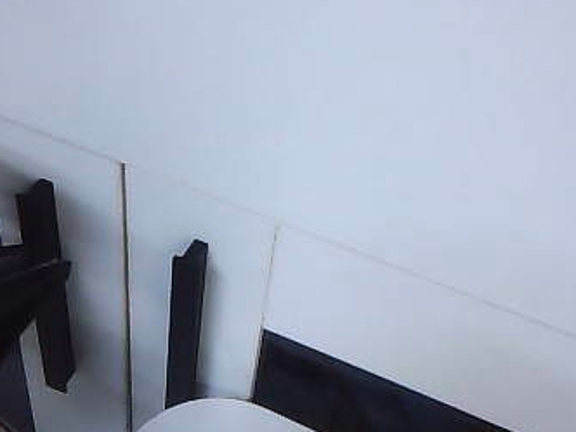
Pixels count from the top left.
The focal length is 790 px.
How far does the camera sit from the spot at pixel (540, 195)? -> 25.0 centimeters
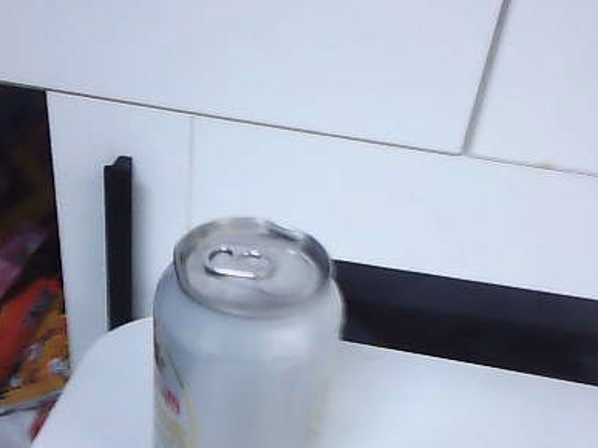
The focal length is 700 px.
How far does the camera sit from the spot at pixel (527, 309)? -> 36.8 centimeters
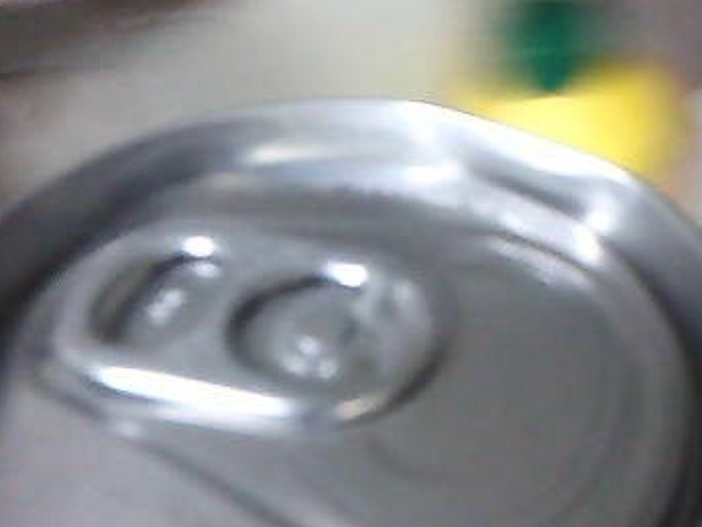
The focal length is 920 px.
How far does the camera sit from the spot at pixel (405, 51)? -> 24.9 centimeters
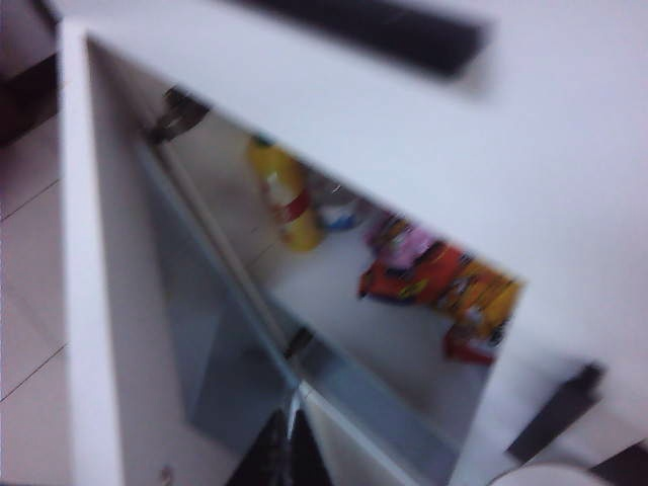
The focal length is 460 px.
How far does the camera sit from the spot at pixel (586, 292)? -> 15.2 centimeters
